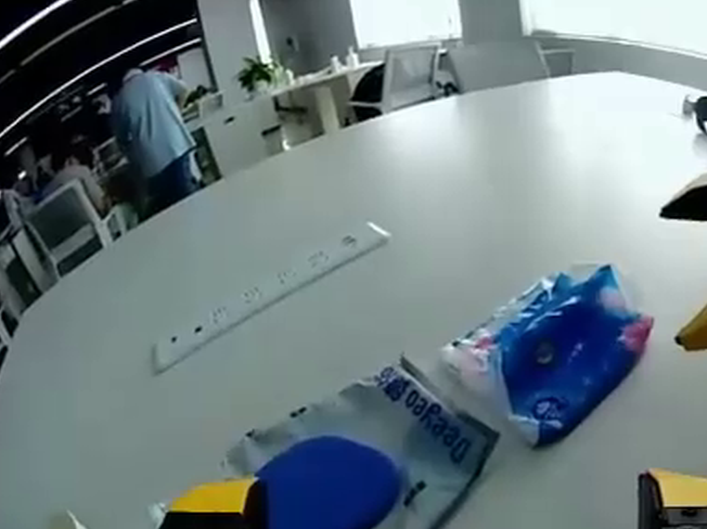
camera-to-spot at (x=351, y=377) distance: 11.3 inches.
estimated depth of the blue tissue pack @ (x=552, y=351): 9.2 inches.
the power strip @ (x=273, y=296) camera range: 16.1 inches.
true distance the white table @ (x=552, y=175) to the power strip @ (x=273, y=296): 15.8 inches.
camera-to-spot at (x=557, y=82) distance: 43.8 inches.
farthest of the white table @ (x=552, y=175) and the spot at (x=197, y=364): The white table @ (x=552, y=175).
Euclidean the blue tissue pack @ (x=552, y=351)–the spot at (x=683, y=58): 83.2 inches.
estimated 3D distance, the spot at (x=197, y=364) to the spot at (x=121, y=433): 4.2 inches.
